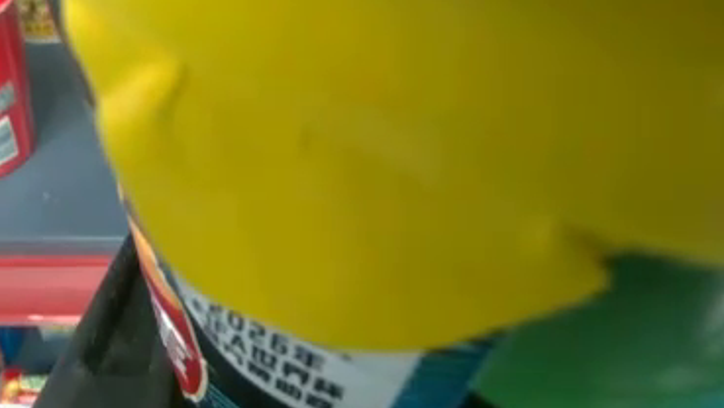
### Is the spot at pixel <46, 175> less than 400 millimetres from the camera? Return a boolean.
True

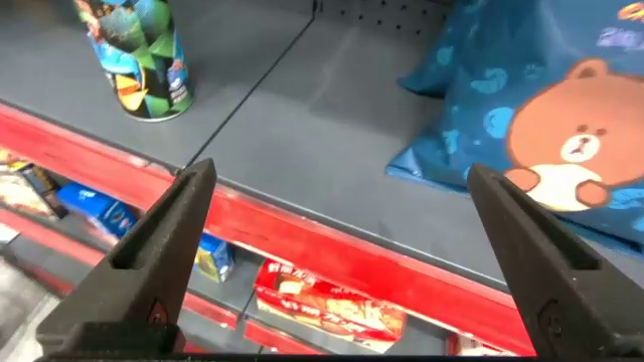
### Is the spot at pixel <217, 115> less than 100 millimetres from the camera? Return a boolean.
False

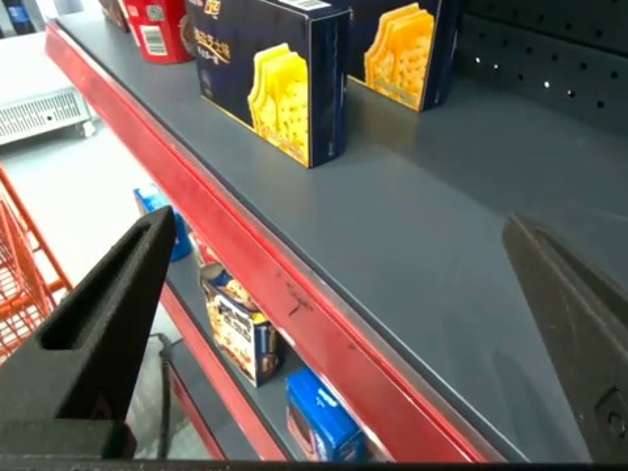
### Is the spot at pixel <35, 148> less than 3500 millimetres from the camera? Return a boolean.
True

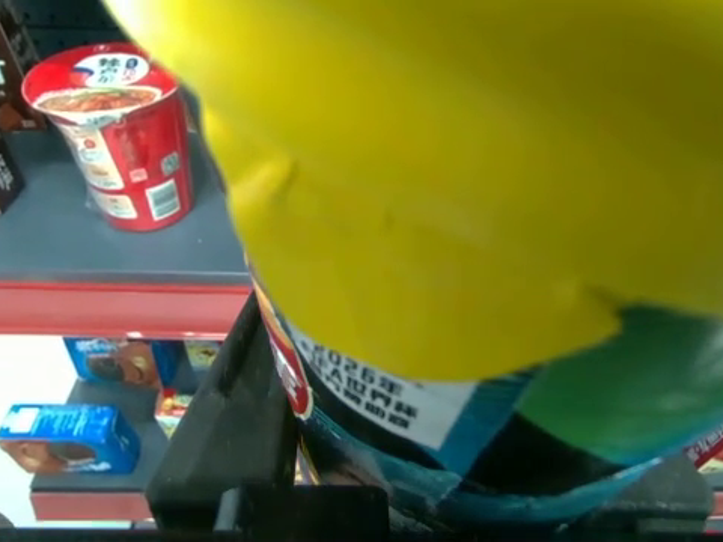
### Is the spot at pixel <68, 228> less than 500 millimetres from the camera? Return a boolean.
True

